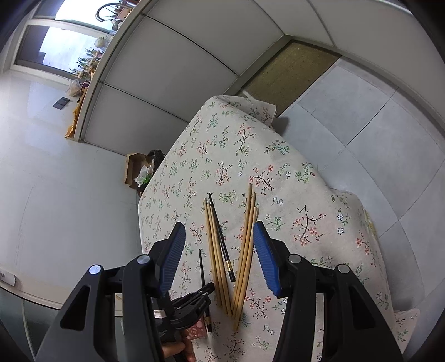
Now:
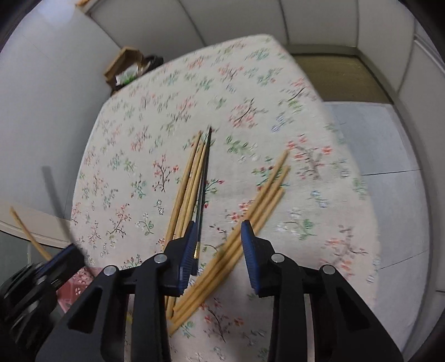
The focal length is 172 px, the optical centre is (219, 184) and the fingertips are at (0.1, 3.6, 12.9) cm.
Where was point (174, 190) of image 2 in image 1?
[206, 239]
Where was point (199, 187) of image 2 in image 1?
[217, 230]
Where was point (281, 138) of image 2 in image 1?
[245, 177]
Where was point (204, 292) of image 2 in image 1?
[241, 288]
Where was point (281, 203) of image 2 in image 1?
[259, 216]
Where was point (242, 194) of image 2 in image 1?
[239, 222]
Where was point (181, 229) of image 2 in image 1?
[217, 259]
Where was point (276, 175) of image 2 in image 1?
[250, 202]
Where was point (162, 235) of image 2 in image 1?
[210, 267]
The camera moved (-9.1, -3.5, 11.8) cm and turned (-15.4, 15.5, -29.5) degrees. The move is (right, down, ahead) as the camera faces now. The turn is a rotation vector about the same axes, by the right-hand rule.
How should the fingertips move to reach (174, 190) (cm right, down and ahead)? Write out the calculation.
Match in image 1: (206, 239)
Lens distortion: small
Corrected for the turn = (206, 239) rotated by (15.4, -15.5, 29.5) degrees = (145, 169)
Disparity in x = 145 - 174 = -29 px
Pixels from centre = 145 - 219 = -74 px
Depth = (focal length * move right - pixels from centre * move ahead) / disparity = (172 * (-9.1) - (-74) * 11.8) / (-29) = (-1565.2 - (-873.2)) / (-29) = -692 / (-29) = 23.9 cm
Right of the camera = (x - centre x) * depth / focal length = (174 - 219) * 23.9 / 172 = -6.3 cm
Down from the camera = (y - centre y) * depth / focal length = (190 - 184) * 23.9 / 172 = 0.8 cm
From the fingertips = (right, down, depth) - fingertips = (-6.3, 0.8, 23.9) - (0.1, 3.6, 12.9) = (-6.4, -2.8, 11.0) cm
Is that point where the fingertips would close? no
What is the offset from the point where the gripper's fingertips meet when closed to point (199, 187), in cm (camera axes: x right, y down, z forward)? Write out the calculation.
Match in image 1: (217, 230)
Lens distortion: small
Corrected for the turn = (217, 230) rotated by (15.4, -15.5, 29.5) degrees = (160, 166)
Disparity in x = 160 - 199 = -39 px
Pixels from centre = 160 - 219 = -59 px
Depth = (focal length * move right - pixels from centre * move ahead) / disparity = (172 * (-9.1) - (-59) * 11.8) / (-39) = (-1565.2 - (-696.2)) / (-39) = -869 / (-39) = 22.3 cm
Right of the camera = (x - centre x) * depth / focal length = (199 - 219) * 22.3 / 172 = -2.6 cm
Down from the camera = (y - centre y) * depth / focal length = (187 - 184) * 22.3 / 172 = 0.4 cm
From the fingertips = (right, down, depth) - fingertips = (-2.6, 0.4, 22.3) - (0.1, 3.6, 12.9) = (-2.7, -3.2, 9.4) cm
Is that point where the fingertips would close? no
